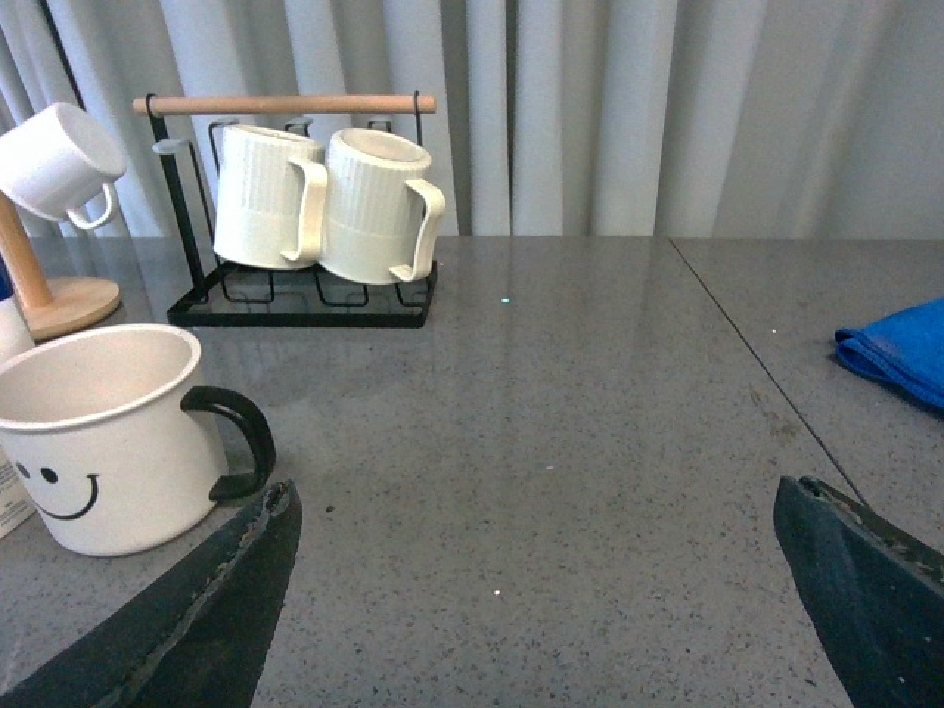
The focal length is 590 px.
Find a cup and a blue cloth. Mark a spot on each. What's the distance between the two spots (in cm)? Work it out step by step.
Cup: pixel (103, 434), depth ~ 24.8 cm
Blue cloth: pixel (900, 353), depth ~ 40.5 cm
Gap in the image plane ~ 45.6 cm
Depth gap = 40.5 - 24.8 = 15.7 cm
Straight-line distance = sqrt(gap in the image plane**2 + depth gap**2) = sqrt(45.6**2 + 15.7**2) = 48.2 cm
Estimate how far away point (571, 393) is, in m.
0.413
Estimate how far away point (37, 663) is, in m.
0.242
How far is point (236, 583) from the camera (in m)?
0.078
